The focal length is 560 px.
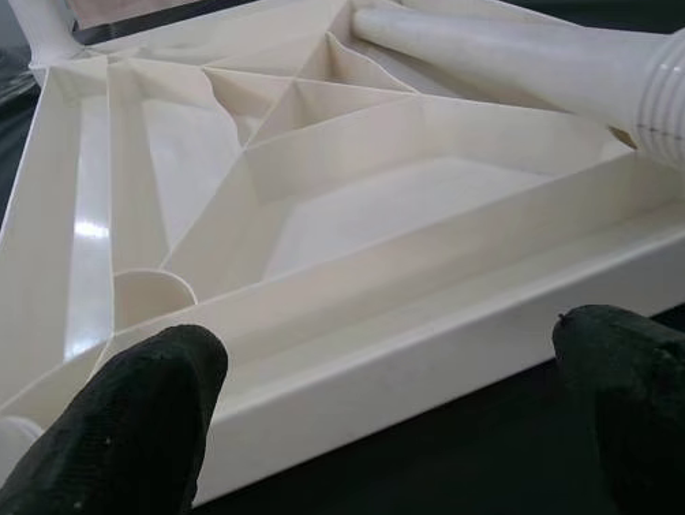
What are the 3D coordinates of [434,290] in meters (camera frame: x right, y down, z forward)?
(0.035, 0.012, 0.210)

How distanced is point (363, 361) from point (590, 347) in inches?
3.18

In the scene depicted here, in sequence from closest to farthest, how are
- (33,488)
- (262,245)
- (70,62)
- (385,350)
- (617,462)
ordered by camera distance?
(33,488)
(617,462)
(385,350)
(262,245)
(70,62)

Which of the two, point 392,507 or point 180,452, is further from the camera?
point 392,507

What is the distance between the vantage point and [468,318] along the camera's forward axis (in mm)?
163

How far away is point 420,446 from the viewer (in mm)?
179

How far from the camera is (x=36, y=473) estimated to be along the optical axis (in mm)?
60

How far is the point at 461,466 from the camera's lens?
0.563 feet

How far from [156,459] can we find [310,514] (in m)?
0.112

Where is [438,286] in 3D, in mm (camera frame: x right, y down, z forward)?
(36, 11, 209)

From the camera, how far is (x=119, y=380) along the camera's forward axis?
7.3cm

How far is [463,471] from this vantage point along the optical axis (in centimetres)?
17.1

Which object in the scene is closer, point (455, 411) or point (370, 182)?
point (455, 411)

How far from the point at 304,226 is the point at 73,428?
21.2 centimetres

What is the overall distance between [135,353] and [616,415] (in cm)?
6.9

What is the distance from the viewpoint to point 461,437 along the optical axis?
178 mm

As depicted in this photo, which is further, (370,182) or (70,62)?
(70,62)

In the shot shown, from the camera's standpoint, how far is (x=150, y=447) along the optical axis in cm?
7.0

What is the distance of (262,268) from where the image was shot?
251 mm

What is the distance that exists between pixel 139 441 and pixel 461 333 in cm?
11.4

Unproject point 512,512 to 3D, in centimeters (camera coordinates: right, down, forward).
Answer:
(5.0, 7.4, 16.0)

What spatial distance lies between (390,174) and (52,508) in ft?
0.841

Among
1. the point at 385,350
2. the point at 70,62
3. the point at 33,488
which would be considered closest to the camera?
the point at 33,488
